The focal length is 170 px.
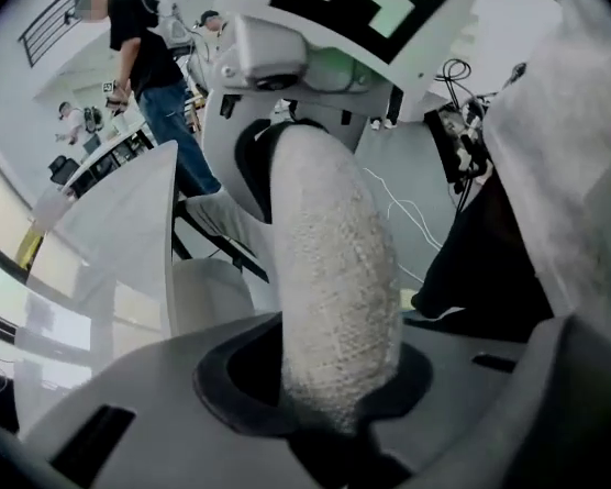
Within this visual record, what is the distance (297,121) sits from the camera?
94 millimetres

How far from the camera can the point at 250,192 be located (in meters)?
0.126

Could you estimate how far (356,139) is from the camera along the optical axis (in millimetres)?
106

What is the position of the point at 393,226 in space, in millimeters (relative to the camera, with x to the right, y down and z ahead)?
(599, -113, 1037)

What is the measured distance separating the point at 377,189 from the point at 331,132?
1.280m

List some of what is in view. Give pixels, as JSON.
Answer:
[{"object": "person", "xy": [145, 70]}]

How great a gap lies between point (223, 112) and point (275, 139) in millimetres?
39

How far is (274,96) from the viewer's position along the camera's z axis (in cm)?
7.7

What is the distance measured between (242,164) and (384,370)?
0.451 feet

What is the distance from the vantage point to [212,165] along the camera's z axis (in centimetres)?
10.5

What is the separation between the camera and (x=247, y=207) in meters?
0.134

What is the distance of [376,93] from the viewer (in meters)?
0.082

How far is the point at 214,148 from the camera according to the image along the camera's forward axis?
97 mm

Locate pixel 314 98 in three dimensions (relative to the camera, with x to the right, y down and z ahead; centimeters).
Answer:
(0.5, -9.1, 8.1)

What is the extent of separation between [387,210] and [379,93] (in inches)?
45.79
